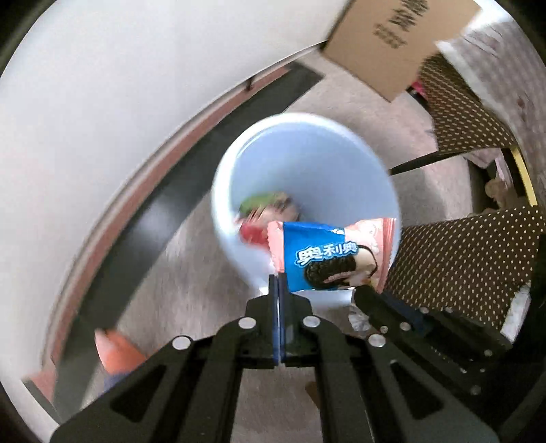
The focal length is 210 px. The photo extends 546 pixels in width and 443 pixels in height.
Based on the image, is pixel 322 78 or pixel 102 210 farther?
pixel 322 78

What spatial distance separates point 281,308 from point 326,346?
0.03 metres

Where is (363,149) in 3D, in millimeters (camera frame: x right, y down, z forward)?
(124, -109, 257)

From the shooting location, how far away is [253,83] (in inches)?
22.47

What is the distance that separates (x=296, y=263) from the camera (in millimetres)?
121

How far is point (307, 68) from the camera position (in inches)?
28.45

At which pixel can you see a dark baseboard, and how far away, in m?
[164, 211], 0.435 m

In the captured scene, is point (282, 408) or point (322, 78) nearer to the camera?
point (282, 408)

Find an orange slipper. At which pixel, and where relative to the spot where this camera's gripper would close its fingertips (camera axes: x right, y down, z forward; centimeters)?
(116, 351), offset (-32.8, 22.1, 15.8)

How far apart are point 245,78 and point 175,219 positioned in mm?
455

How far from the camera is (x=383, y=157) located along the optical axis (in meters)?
0.67

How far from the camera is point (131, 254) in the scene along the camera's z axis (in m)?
0.39

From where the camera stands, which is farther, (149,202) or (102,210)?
(149,202)

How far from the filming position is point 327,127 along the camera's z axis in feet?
0.83

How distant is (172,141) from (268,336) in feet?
1.69

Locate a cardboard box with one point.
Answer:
(392, 37)

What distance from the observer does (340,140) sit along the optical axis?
10.41 inches

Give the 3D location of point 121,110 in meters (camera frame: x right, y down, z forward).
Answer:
(-0.245, -0.190, 0.232)

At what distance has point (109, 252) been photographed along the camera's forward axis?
14.77 inches

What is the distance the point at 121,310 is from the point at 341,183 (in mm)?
514

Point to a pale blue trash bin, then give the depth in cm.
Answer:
[307,150], 30.1 cm
